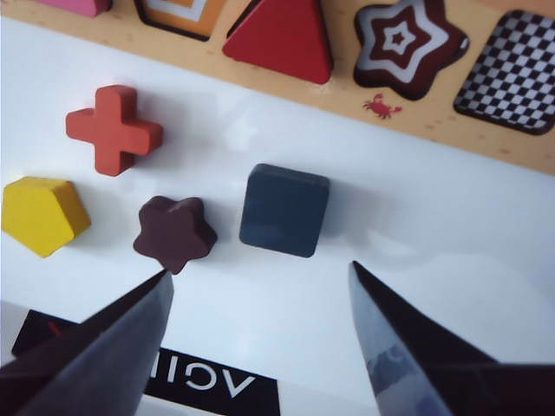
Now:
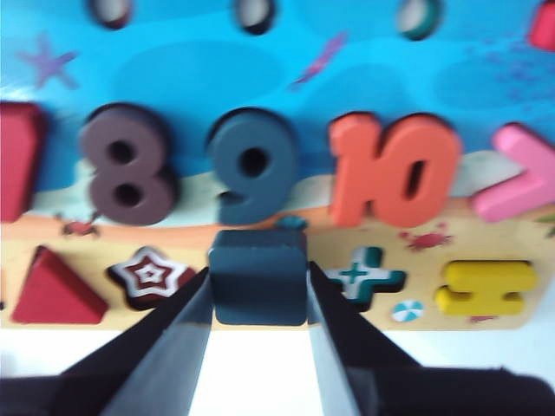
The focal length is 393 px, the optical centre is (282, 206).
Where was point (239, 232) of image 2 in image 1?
out of view
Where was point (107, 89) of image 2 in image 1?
out of view
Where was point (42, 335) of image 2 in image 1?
[230, 96]
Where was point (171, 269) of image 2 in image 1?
[427, 38]
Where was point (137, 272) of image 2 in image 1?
[386, 31]
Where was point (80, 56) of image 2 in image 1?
out of view
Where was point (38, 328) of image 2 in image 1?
[232, 82]
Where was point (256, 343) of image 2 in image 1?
[465, 173]
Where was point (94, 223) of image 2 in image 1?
out of view
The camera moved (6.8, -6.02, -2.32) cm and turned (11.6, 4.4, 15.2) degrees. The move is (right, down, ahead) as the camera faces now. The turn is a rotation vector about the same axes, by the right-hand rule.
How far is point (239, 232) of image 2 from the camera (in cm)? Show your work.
Same point in image 1: out of view, so can't triangulate
Depth ≈ 13.2 cm
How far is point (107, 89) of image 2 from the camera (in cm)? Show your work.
Same point in image 1: out of view, so can't triangulate
Depth ≈ 11.5 cm
